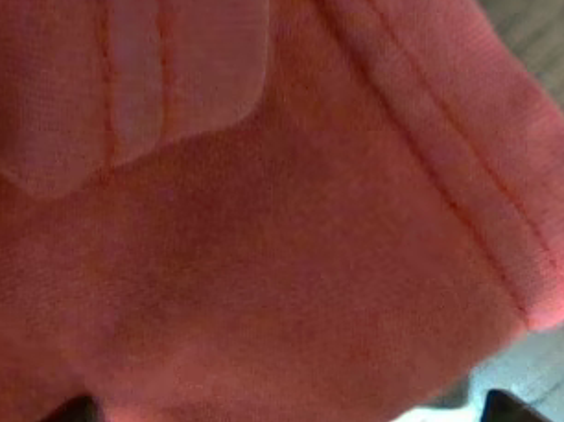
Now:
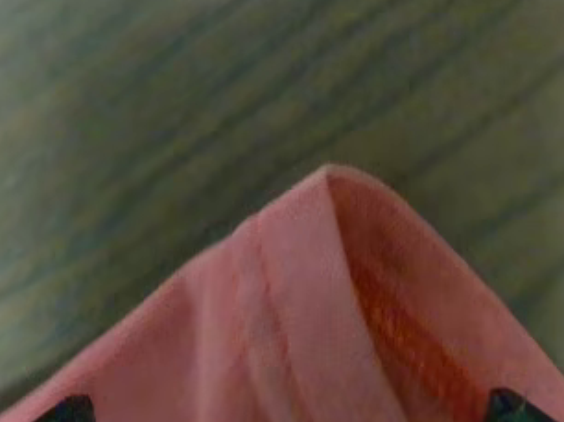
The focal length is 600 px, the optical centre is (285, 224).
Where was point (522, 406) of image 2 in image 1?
on the gripper
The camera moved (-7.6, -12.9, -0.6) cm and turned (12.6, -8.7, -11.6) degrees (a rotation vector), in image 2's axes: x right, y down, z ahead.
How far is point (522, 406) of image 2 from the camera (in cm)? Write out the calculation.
Match in image 1: it moves with the camera, so can't triangulate
Depth ≈ 8.7 cm
